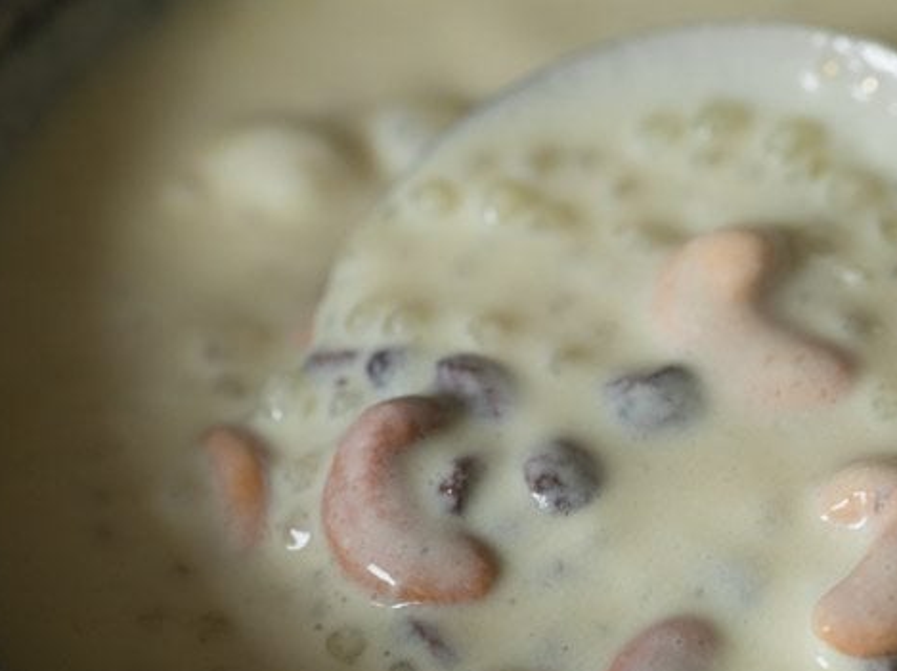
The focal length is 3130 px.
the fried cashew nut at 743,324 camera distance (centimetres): 32.7
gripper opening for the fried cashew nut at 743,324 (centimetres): 1.3
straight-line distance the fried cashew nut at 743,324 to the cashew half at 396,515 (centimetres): 4.2
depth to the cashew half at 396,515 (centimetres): 31.7
